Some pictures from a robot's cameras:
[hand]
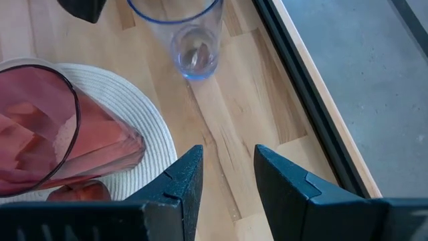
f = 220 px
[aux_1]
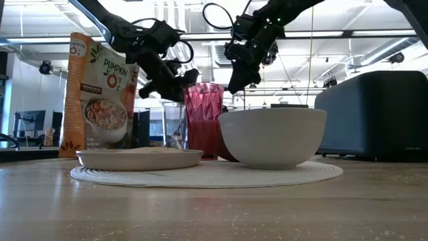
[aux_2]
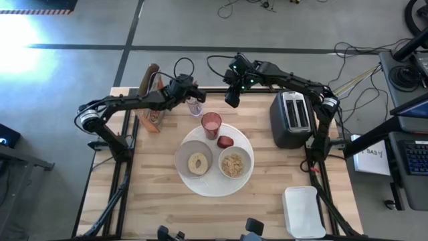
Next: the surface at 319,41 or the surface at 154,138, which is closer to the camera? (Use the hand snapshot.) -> the surface at 154,138
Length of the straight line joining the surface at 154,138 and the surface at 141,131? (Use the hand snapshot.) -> 0.9 inches
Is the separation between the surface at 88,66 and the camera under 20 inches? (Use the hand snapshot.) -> yes
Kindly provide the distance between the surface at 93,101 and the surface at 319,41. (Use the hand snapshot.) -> 53.3 inches
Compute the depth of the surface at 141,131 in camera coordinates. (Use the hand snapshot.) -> 11.9 inches
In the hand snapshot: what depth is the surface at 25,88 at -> 6.6 inches
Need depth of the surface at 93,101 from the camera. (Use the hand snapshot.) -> 7.0 inches
